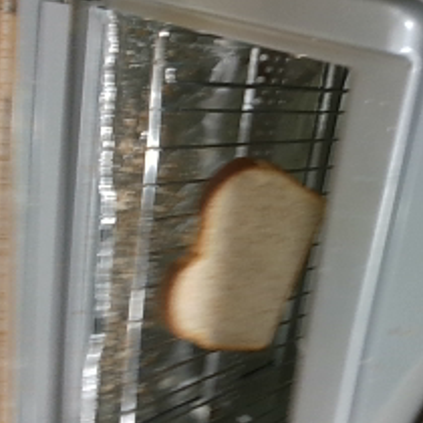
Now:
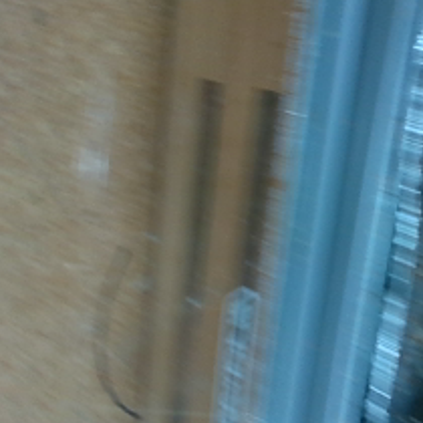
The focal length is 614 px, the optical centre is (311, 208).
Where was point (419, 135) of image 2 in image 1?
[109, 145]
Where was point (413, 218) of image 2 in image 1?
[111, 193]
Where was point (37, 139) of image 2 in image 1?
out of view
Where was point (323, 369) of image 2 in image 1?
[61, 277]
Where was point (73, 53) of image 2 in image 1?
out of view
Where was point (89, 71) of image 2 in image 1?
out of view
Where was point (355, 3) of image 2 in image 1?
[69, 68]
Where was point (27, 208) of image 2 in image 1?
out of view
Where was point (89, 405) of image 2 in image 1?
out of view
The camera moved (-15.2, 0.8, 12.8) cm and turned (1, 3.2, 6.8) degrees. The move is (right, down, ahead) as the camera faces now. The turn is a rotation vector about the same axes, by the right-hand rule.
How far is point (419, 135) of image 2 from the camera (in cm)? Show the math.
Match in image 1: (109, 145)
Lens distortion: small
With the camera's turn undone = (109, 145) rotated by (-1, -3.2, -6.8) degrees = (65, 181)
Disparity in x = 65 - 419 = -354 px
Pixels from centre = 65 - 311 = -246 px
Depth = (focal length × move right - pixels from centre × move ahead) / disparity = (614 × (-15.2) - (-246) × 12.8) / (-354) = (-9332.8 - (-3148.8)) / (-354) = -6184 / (-354) = 17.5 cm
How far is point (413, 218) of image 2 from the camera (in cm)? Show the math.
Match in image 1: (111, 193)
Lens distortion: small
With the camera's turn undone = (111, 193) rotated by (-1, -3.2, -6.8) degrees = (73, 230)
Disparity in x = 73 - 413 = -340 px
Pixels from centre = 73 - 311 = -238 px
Depth = (focal length × move right - pixels from centre × move ahead) / disparity = (614 × (-15.2) - (-238) × 12.8) / (-340) = (-9332.8 - (-3046.4)) / (-340) = -6286.4 / (-340) = 18.5 cm
